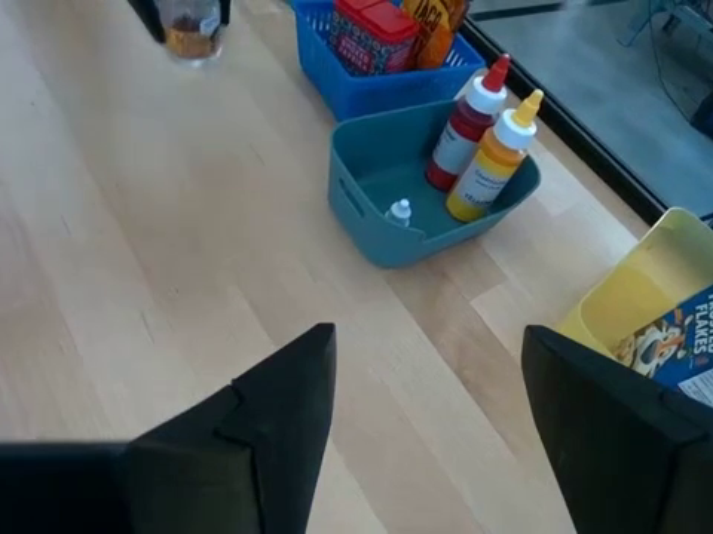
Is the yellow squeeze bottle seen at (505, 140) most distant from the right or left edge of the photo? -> Left.
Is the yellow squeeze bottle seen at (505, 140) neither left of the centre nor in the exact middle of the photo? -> Yes.
